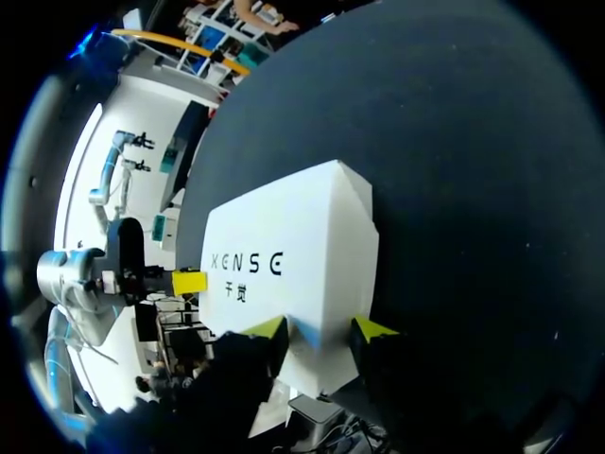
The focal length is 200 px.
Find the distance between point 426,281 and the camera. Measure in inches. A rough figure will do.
about 4 inches
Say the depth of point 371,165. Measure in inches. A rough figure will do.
about 6 inches
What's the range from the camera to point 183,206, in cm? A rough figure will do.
about 58 centimetres
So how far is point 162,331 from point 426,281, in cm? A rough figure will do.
about 171 centimetres
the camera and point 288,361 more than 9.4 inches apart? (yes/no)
no
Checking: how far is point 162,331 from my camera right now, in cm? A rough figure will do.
about 106 centimetres
